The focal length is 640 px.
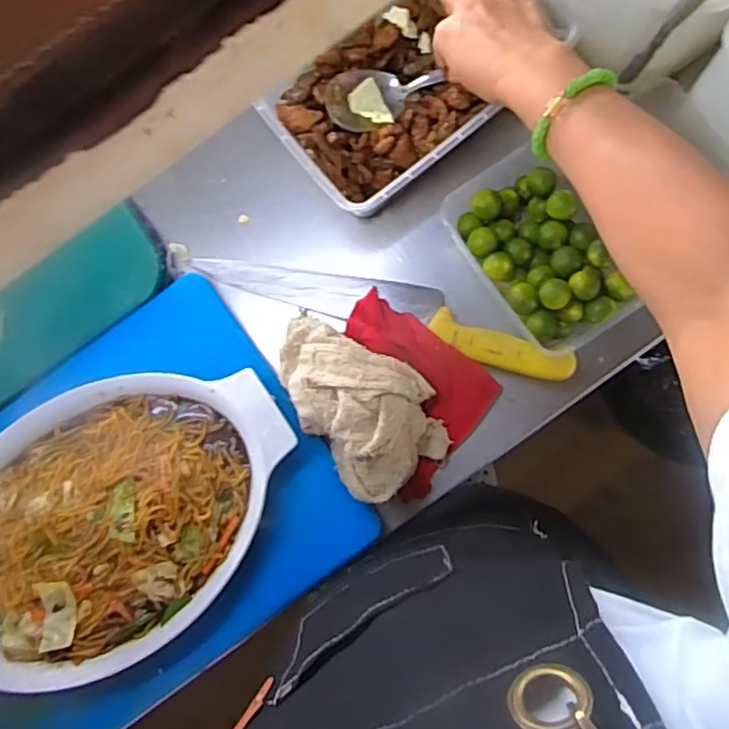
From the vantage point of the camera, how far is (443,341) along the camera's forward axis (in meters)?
0.576

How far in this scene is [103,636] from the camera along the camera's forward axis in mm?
547

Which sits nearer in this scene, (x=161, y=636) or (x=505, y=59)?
(x=505, y=59)

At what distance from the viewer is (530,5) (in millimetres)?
461

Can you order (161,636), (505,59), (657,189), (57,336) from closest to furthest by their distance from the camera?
(657,189), (505,59), (161,636), (57,336)

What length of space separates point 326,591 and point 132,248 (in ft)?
1.193

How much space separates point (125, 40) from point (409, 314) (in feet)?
1.592

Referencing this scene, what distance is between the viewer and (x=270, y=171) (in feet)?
2.007

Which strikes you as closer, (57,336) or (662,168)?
(662,168)

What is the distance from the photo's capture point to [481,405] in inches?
22.83

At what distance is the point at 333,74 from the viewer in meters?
0.576

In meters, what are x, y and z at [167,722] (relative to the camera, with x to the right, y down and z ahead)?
(-0.183, 0.333, 0.596)

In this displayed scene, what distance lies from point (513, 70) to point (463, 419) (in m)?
0.288

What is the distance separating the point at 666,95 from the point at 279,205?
361 mm

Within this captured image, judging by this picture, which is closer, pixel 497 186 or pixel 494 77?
pixel 494 77

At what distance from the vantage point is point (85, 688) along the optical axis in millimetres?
559

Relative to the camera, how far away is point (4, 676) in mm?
543

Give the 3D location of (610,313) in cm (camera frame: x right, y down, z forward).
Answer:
(20.8, -4.3, 54.3)

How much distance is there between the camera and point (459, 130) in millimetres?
541

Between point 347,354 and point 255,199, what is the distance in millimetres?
190

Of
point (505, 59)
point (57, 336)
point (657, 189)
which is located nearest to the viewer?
point (657, 189)

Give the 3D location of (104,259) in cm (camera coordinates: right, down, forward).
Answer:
(-23.9, -9.6, 58.9)

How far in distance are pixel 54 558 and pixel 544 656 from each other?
441mm
